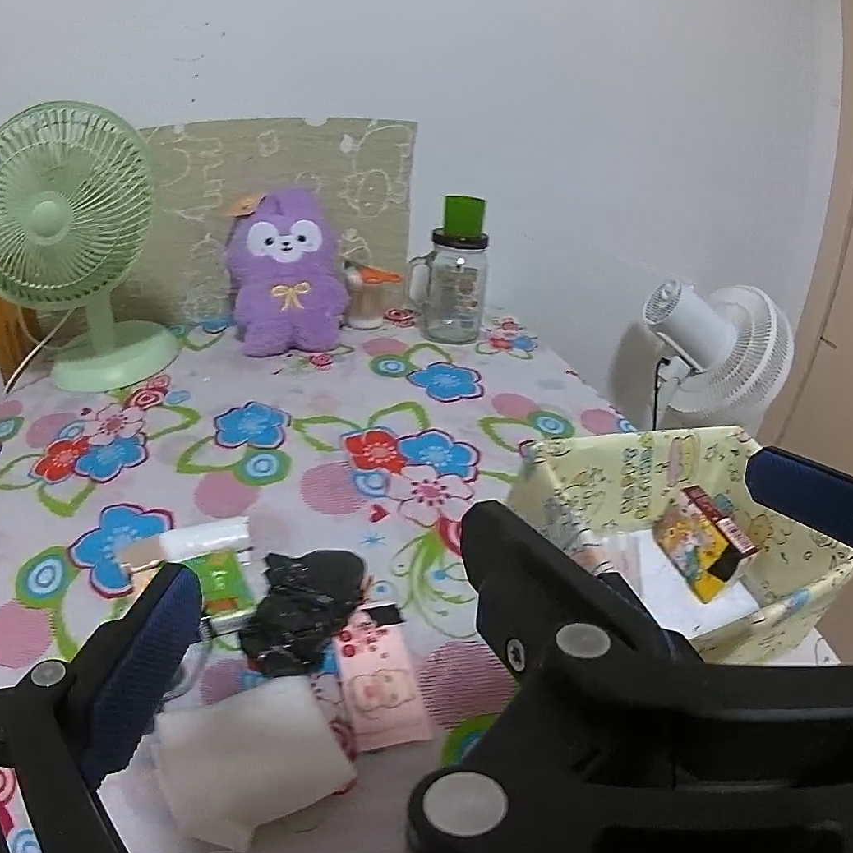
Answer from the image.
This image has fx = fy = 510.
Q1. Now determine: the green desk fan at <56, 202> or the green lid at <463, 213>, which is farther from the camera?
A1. The green lid.

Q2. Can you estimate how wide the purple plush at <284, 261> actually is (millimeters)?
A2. 133 mm.

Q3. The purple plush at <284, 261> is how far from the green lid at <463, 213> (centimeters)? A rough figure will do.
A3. 22 cm.

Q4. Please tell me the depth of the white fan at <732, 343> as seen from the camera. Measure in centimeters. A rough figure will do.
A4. 71 cm.

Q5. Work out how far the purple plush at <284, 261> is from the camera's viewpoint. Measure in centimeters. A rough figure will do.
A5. 57 cm.

